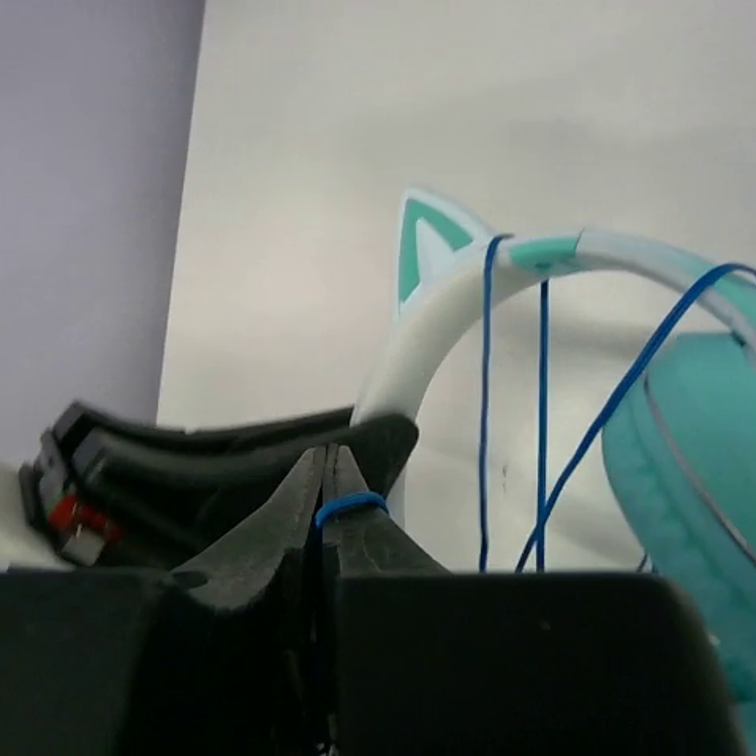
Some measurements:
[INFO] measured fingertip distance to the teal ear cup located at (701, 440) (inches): 3.2
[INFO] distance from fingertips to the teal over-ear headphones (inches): 3.2
